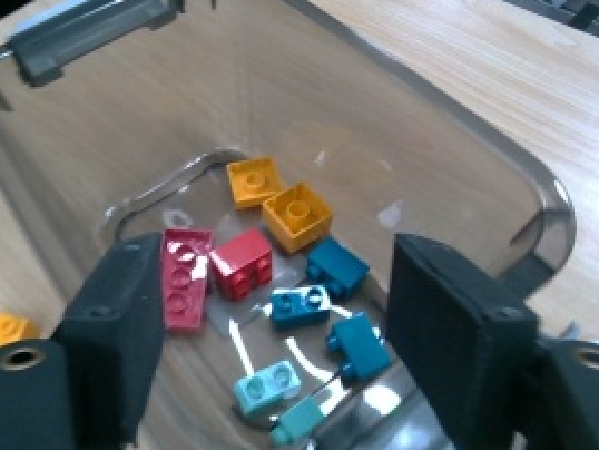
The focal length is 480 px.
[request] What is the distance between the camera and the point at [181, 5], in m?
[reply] 0.272 m.
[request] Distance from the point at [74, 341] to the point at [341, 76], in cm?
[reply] 20.4 cm.
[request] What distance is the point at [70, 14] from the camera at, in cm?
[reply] 24.3 cm.
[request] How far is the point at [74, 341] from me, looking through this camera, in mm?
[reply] 64 mm.
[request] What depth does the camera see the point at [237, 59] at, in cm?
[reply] 30.6 cm.
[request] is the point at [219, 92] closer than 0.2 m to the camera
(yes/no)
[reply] No.
